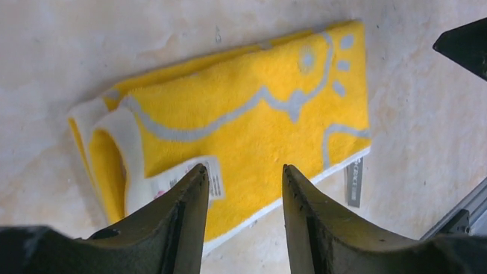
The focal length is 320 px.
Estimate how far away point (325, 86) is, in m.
0.259
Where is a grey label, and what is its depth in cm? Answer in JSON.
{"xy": [352, 196], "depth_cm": 34.1}
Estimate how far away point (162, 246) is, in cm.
6.9
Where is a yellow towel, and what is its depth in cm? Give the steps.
Pixel: (258, 105)
Opposite edges: (210, 55), (257, 216)
Size in pixels = √((257 − 210)² + (216 − 55)²) = 168 px
Real size ≈ 11.8 cm
Distance from the camera = focal length × real size / size in pixels = 320 × 11.8 / 168 = 22.5 cm
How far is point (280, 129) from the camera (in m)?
0.240
